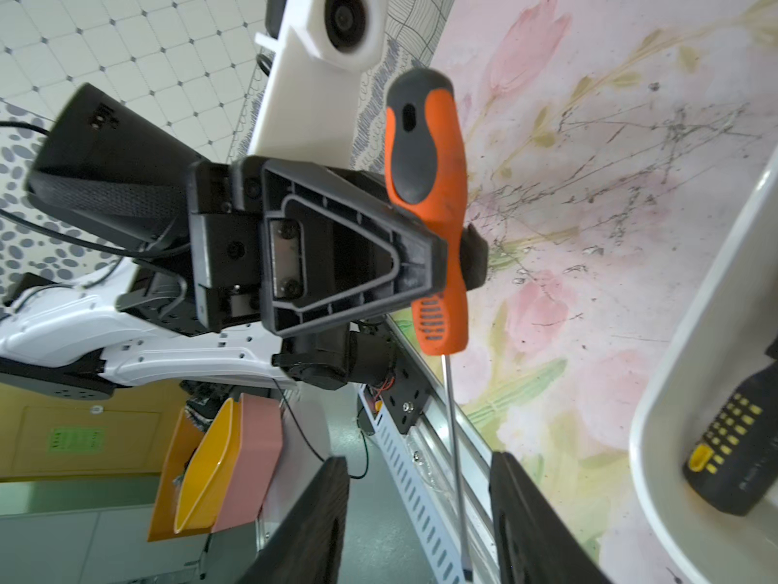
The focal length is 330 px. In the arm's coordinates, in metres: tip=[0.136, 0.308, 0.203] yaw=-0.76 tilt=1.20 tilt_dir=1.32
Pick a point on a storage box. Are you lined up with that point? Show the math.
Storage box: pixel (721, 303)
Going straight down, the gripper lands at: (666, 474)
Offset right in the image ≈ 0.063 m
Offset up in the image ≈ 0.068 m
Image right, in the arm's axes = (cos(yaw), sin(yaw)) = (cos(-0.76), sin(-0.76)) = (0.725, -0.689)
Image up, in the arm's axes = (-sin(yaw), cos(yaw)) = (0.689, 0.725)
Move = offset right * image right + offset up * image up = 0.063 * (0.725, -0.689) + 0.068 * (0.689, 0.725) = (0.093, 0.006) m
New position = tip + move = (0.136, 0.308) + (0.093, 0.006) = (0.229, 0.314) m
Length of the move = sqrt(0.093^2 + 0.006^2) = 0.093 m
Lined up (within 0.02 m)? 0.093 >= 0.02, so no
